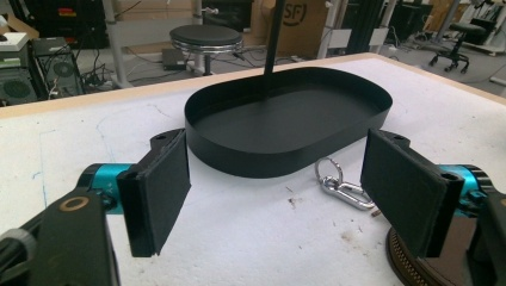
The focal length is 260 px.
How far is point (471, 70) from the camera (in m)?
2.908
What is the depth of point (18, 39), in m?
1.208
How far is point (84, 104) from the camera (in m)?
0.322
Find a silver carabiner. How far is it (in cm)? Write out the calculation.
Position in the image: (339, 188)
Opposite edges: (316, 163), (364, 210)
Size in pixels = √((364 - 316)² + (210 - 163)²) = 67 px
Actual size ≈ 6.5 cm
Depth = focal length · actual size / size in pixels = 260 · 6.5 / 67 = 25.2 cm
